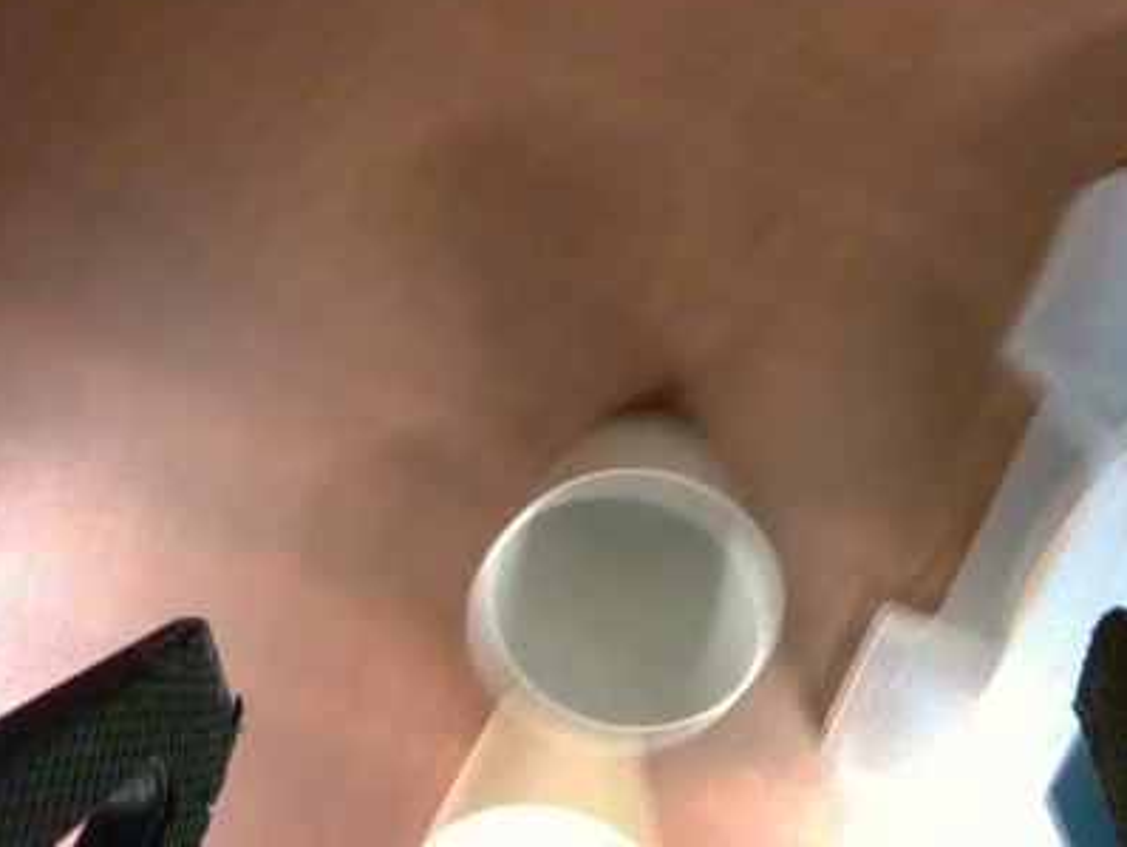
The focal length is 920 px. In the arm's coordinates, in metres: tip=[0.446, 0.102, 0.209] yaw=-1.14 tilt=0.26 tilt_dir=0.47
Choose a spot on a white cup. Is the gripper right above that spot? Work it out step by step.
White cup: pixel (627, 582)
Where the gripper would land: (670, 310)
Offset right in the picture ≈ -0.013 m
Offset up in the picture ≈ -0.086 m
Picture right, in the arm's axes = (cos(yaw), sin(yaw)) = (cos(-1.14), sin(-1.14)) = (0.418, -0.909)
Picture up, in the arm's axes = (-sin(yaw), cos(yaw)) = (0.909, 0.418)
Move = offset right · picture right + offset up · picture up = -0.013 · (0.418, -0.909) + (-0.086) · (0.909, 0.418) = (-0.084, -0.024) m
Goal = tip + move = (0.446, 0.102) + (-0.084, -0.024) = (0.362, 0.078) m
Length of the move = √((-0.084)² + (-0.024)²) = 0.087 m
Lined up (within 0.02 m)? 0.087 ≥ 0.02, so no
